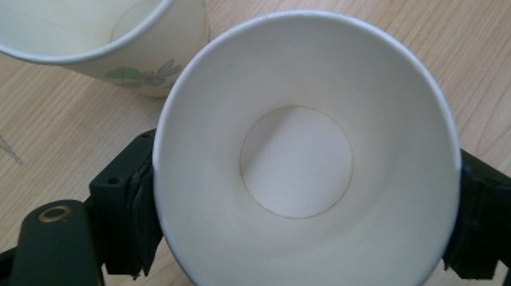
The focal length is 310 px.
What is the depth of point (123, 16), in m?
0.160
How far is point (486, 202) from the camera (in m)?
0.067
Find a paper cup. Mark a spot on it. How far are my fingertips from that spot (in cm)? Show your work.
Where the fingertips would meet: pixel (280, 161), depth ~ 11.4 cm
Paper cup: pixel (305, 162), depth ~ 13.2 cm
Ahead = object depth - fingertip depth = 13.2 - 11.4 = 1.8 cm
Right of the fingertips ~ 1.2 cm
Down from the fingertips ~ 0.2 cm
Total distance = sqrt(ahead**2 + right**2 + down**2) = sqrt(1.8**2 + 1.2**2 + 0.2**2) = 2.2 cm
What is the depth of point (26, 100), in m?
0.160
